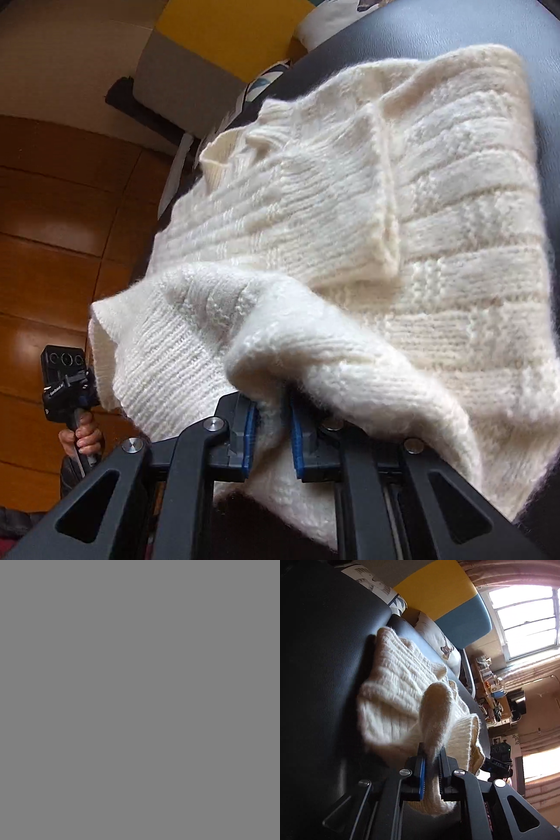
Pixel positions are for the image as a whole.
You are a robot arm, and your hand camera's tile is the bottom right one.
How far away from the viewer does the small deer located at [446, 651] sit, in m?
It's 0.830 meters away.

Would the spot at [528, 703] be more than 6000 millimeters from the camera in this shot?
no

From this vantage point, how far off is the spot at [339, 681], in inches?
The spot at [339, 681] sits about 5.9 inches away.

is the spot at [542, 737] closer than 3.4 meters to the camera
yes

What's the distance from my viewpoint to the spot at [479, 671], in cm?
The spot at [479, 671] sits about 131.0 centimeters away.

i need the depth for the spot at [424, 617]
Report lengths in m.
It's about 0.739 meters away.

